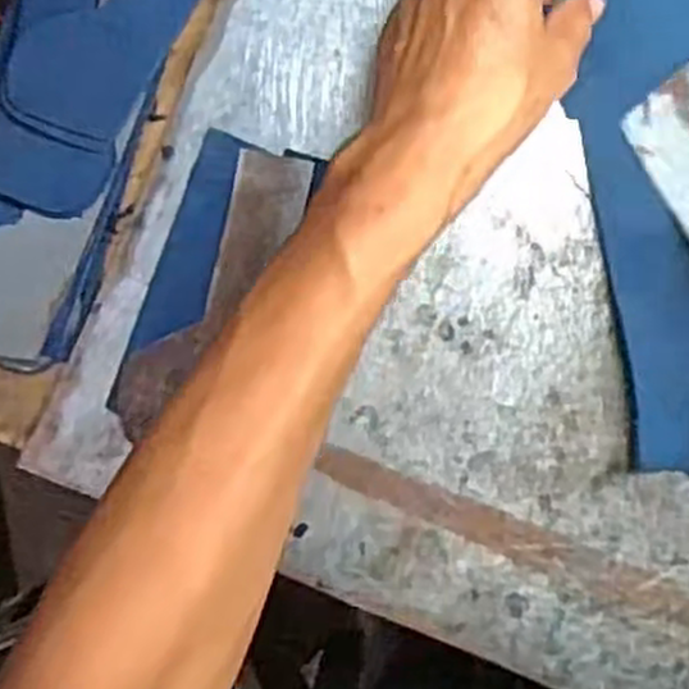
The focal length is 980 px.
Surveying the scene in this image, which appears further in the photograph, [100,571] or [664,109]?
[664,109]

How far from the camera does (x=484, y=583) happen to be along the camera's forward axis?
1.504 feet

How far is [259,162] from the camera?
443mm

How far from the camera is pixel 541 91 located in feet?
1.16

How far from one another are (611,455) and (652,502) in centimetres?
2.6

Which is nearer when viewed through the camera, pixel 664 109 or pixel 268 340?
pixel 268 340

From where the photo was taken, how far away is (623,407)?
17.46 inches

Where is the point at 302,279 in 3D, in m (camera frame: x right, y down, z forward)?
(-0.014, -0.023, 0.340)

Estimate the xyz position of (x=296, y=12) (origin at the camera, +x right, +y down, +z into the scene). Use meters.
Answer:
(-0.022, -0.154, 0.439)

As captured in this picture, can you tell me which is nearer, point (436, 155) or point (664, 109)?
point (436, 155)

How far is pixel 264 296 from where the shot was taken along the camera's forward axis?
0.35 metres

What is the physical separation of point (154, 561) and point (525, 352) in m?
0.20

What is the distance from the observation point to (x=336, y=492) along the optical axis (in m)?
0.46

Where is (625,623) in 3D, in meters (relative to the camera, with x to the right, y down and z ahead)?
(0.122, 0.118, 0.454)

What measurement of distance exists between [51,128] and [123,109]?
3.3 cm

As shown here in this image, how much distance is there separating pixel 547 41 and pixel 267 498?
0.632ft

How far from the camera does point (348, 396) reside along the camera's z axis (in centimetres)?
45.7

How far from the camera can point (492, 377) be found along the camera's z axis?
17.70 inches

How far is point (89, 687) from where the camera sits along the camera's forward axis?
1.033 ft

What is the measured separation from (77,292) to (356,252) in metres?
0.18

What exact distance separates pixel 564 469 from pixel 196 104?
0.767ft
